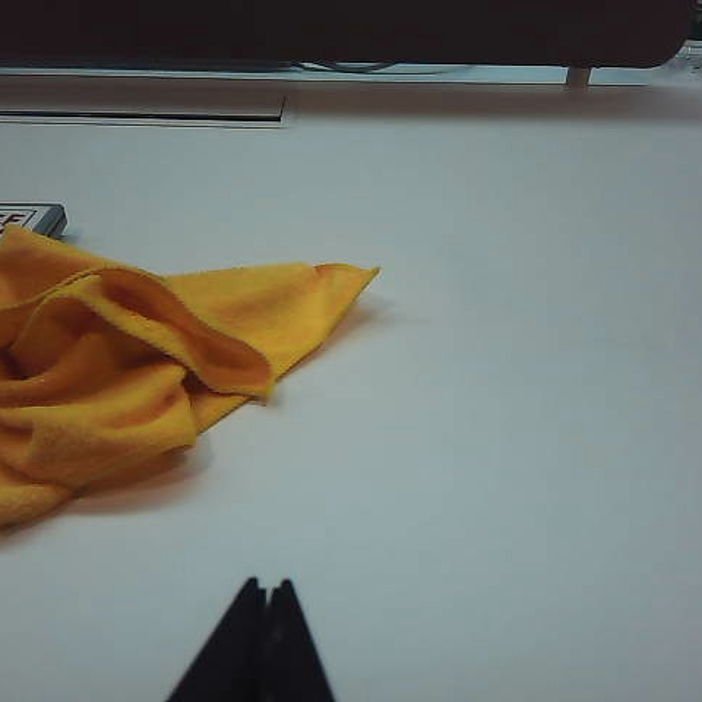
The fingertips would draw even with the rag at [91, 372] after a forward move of 17.3 centimeters.
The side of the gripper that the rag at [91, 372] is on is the left.
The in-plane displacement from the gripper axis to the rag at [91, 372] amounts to 9.8 centimeters to the left and 7.6 centimeters down.
